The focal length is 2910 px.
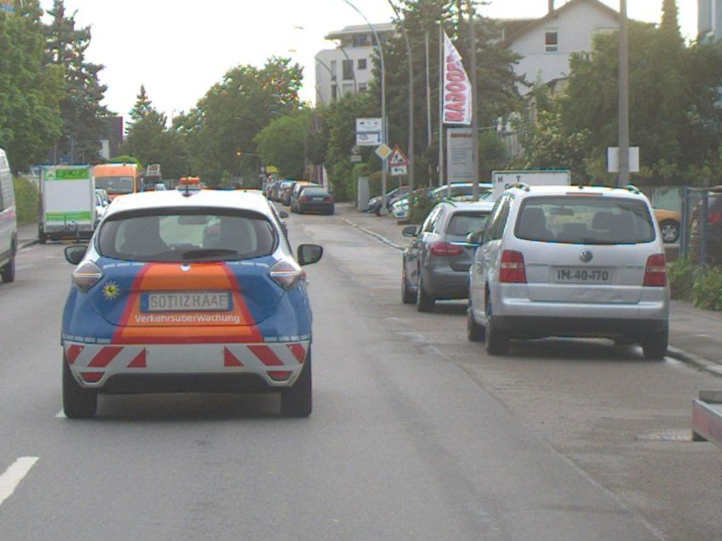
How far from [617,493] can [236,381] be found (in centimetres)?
434

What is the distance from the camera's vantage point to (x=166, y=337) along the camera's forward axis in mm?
18749

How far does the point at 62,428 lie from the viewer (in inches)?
745

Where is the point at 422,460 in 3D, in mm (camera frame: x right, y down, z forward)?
(363, 1110, 17091)

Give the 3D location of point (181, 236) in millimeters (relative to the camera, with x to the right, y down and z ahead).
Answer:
(-1169, -223, 18831)

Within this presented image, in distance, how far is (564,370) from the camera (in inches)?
1007

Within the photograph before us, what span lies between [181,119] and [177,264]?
94 centimetres

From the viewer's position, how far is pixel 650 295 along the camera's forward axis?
89.9 feet

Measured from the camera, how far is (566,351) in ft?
94.1

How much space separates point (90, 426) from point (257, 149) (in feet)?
6.94

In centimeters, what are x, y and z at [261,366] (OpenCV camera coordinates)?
(-64, 62, 1877)

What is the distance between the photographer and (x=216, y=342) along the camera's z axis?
18.8 meters

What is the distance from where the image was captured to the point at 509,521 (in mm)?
14055

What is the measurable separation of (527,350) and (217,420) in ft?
29.7

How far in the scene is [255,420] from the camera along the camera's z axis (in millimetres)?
19143

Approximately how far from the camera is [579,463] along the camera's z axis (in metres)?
16.7
